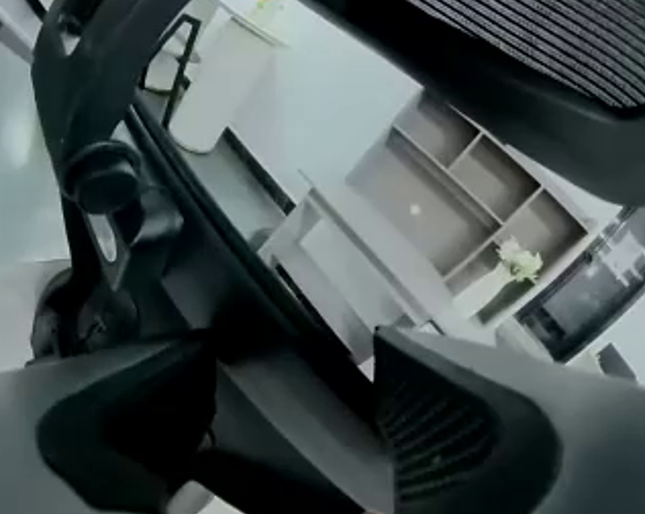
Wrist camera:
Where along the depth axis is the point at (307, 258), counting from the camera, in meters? Somewhere near 1.582 m.
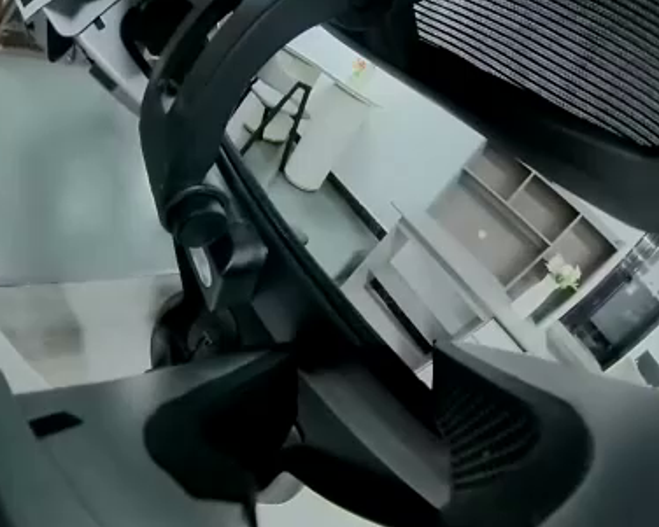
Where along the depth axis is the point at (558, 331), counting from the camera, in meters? Somewhere near 3.000 m.
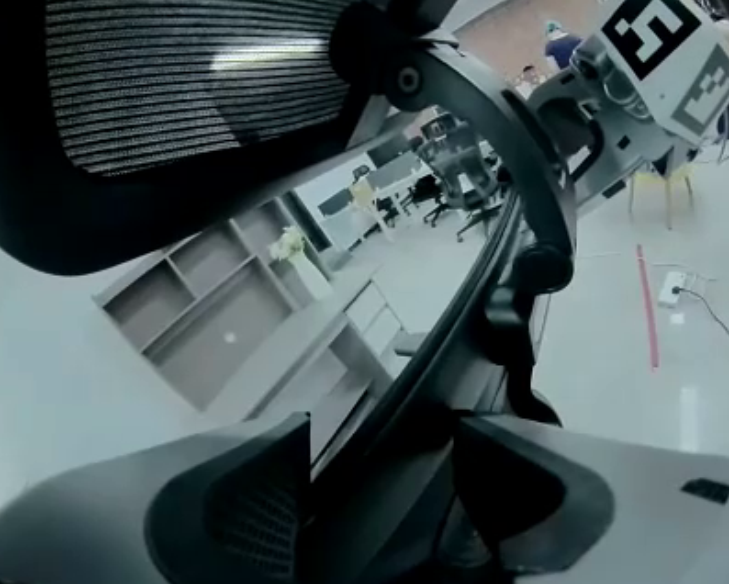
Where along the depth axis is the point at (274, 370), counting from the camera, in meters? Somewhere near 0.956 m.
